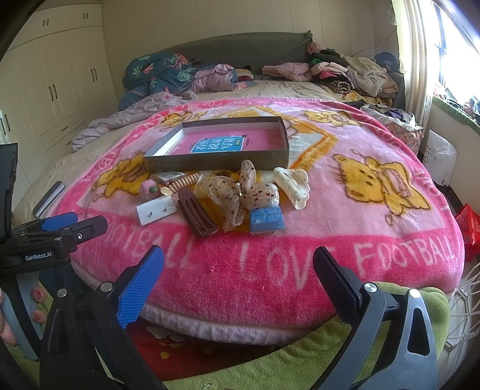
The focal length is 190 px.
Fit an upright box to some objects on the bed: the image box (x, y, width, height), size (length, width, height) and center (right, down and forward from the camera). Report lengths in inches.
translucent bow scrunchie: [208, 160, 71, 72]; [3.3, 3.2, 1.7]; [0.1, 0.1, 10.4] in
brown hair clip: [178, 187, 41, 50]; [3.9, 1.2, 0.7]; [-2.6, 1.0, 10.5] in

